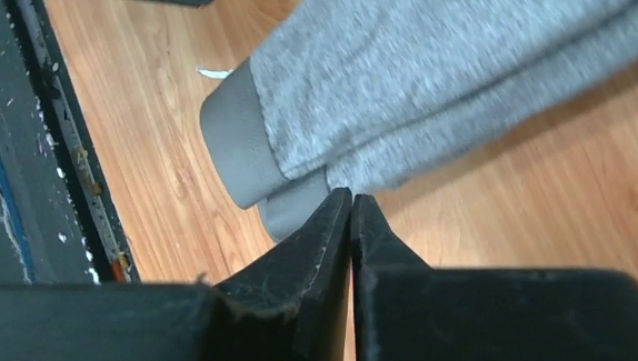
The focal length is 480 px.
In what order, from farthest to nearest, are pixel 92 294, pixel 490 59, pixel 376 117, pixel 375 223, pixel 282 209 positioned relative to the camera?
1. pixel 282 209
2. pixel 376 117
3. pixel 490 59
4. pixel 375 223
5. pixel 92 294

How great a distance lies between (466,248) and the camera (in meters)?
0.196

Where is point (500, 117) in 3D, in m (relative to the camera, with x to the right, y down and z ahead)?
(0.062, -0.022, 0.156)

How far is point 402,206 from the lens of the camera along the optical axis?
0.684 feet

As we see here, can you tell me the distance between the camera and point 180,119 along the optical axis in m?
0.273

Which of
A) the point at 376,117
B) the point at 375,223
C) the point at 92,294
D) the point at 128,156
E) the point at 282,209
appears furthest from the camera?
the point at 128,156

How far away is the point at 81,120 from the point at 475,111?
269mm

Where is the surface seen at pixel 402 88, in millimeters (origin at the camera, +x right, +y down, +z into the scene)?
(32, -35, 174)

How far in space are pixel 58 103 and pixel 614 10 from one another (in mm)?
337

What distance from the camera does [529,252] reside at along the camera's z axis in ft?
0.598

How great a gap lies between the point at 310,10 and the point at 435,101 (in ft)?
0.231

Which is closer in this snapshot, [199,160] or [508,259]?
[508,259]

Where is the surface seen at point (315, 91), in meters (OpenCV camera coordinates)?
(-0.001, -0.036, 0.191)

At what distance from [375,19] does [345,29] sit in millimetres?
14

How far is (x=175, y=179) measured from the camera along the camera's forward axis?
279 millimetres

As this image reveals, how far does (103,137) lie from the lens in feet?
1.008

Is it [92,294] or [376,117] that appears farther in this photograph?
[376,117]

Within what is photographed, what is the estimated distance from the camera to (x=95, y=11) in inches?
11.83

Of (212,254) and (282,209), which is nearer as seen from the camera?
(282,209)

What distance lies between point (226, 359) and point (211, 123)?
0.587 feet

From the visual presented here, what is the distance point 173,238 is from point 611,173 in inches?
8.92

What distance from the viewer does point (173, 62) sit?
10.66 inches

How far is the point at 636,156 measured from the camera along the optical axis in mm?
159
